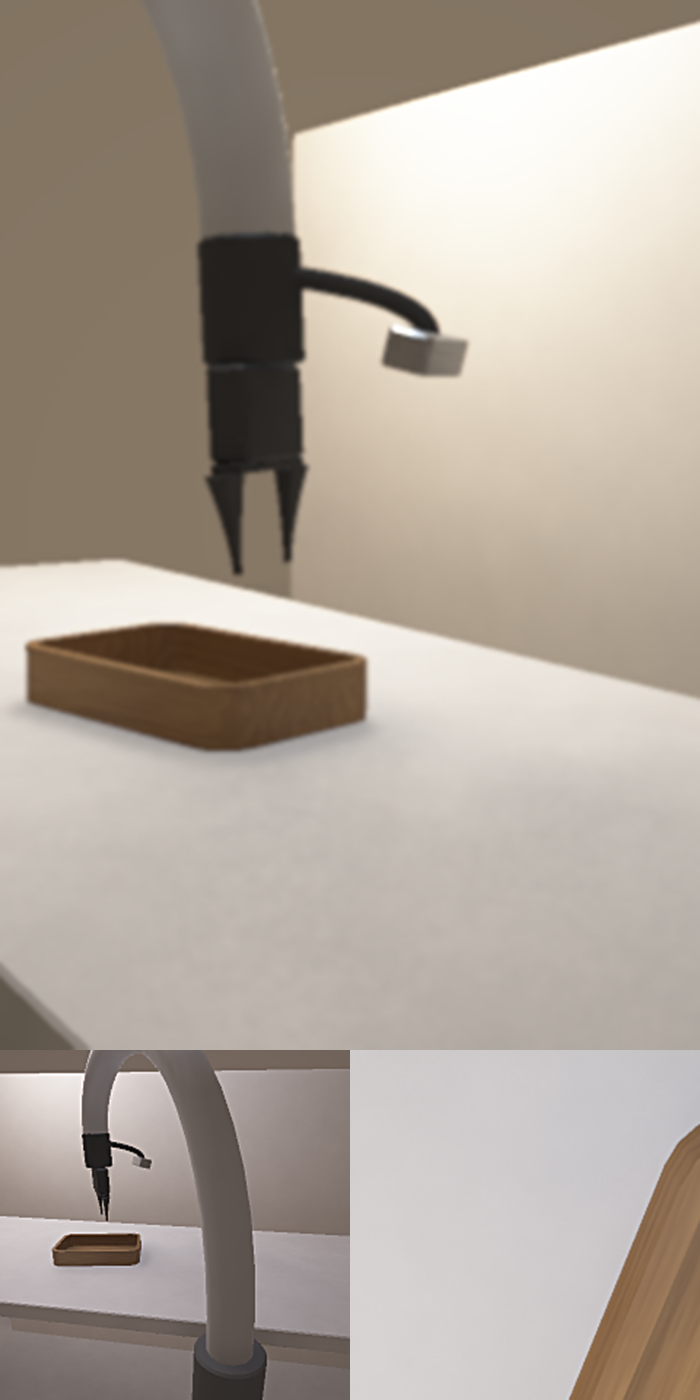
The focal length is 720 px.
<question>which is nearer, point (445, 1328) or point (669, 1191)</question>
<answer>Point (669, 1191).</answer>
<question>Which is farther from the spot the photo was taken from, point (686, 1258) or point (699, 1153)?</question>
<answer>Point (686, 1258).</answer>
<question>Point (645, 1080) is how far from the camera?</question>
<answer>7.5 inches.</answer>
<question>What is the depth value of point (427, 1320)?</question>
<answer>8.4 inches.</answer>
